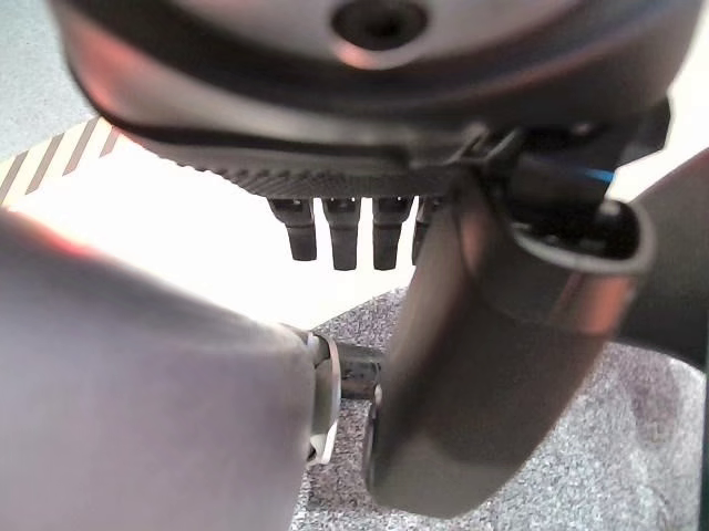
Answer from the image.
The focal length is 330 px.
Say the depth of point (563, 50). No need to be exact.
About 6cm.
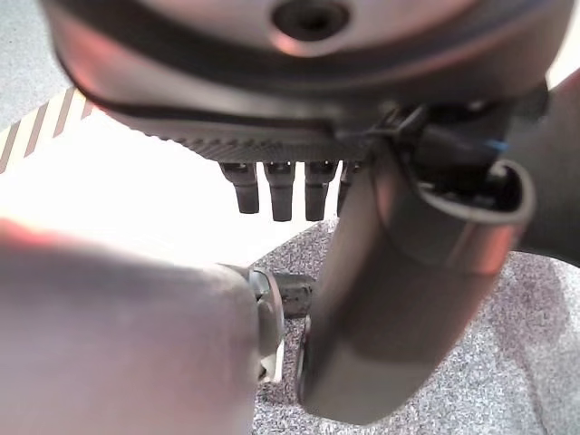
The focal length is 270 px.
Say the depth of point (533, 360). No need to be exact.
About 46cm.
